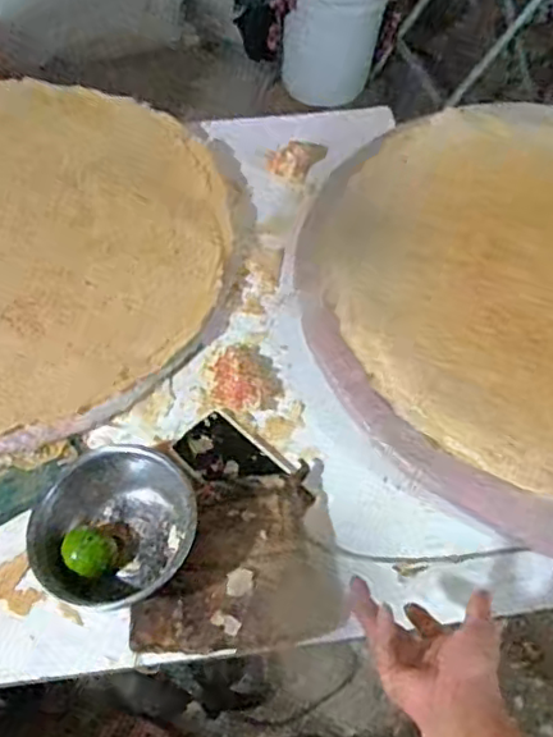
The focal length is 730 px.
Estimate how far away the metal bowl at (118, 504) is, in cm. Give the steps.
Edge pixels: (26, 527), (198, 527)
Physical size ≈ 17.1 cm
Apparent size = 198 - 26 = 172 px
Depth = focal length · physical size / apparent size = 730 · 17.1 / 172 = 72.6 cm
